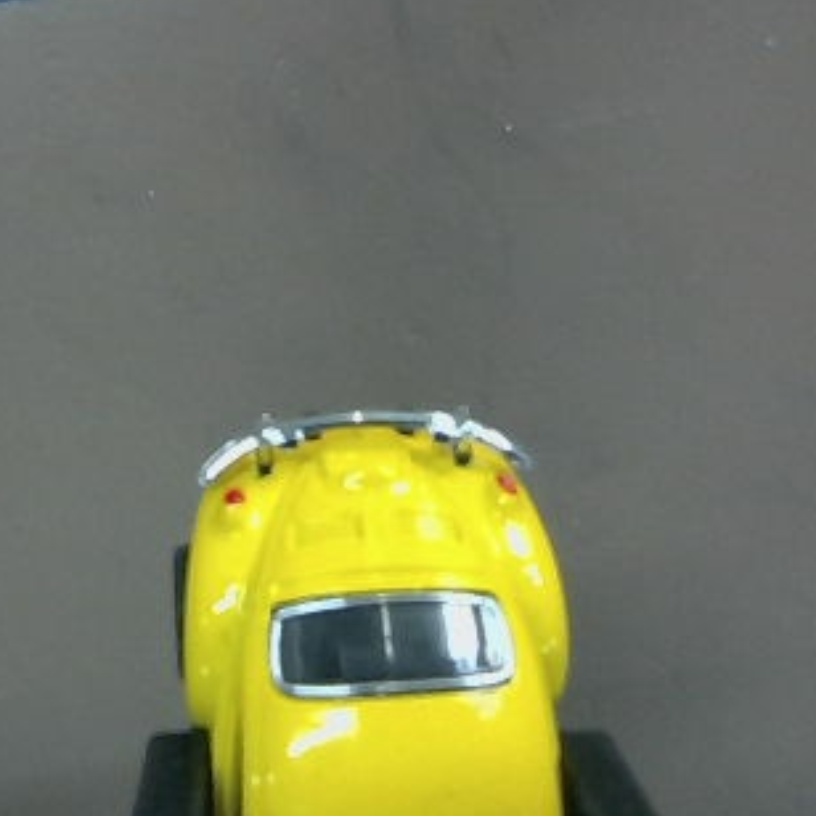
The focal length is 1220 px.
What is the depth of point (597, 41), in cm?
24.1
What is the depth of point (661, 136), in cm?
24.4
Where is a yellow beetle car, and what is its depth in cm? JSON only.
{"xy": [374, 639], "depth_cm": 14.0}
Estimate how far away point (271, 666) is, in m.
0.14
